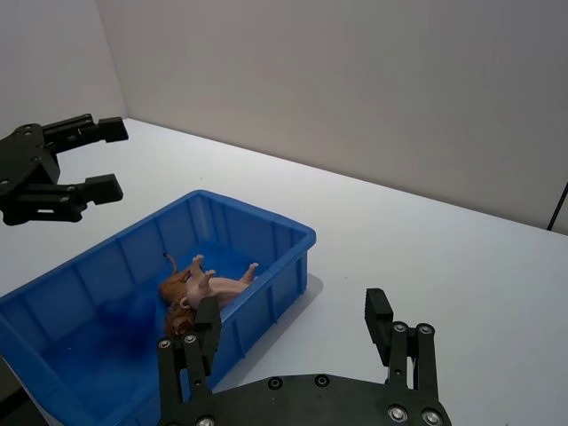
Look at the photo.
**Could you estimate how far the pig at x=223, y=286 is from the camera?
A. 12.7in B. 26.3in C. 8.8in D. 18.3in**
A

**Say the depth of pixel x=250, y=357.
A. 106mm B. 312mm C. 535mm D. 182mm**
B

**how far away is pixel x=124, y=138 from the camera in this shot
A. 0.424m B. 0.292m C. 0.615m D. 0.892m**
B

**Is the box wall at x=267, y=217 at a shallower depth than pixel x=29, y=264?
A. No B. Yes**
B

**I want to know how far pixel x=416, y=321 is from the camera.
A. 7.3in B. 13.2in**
B

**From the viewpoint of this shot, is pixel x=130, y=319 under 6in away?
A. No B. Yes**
A

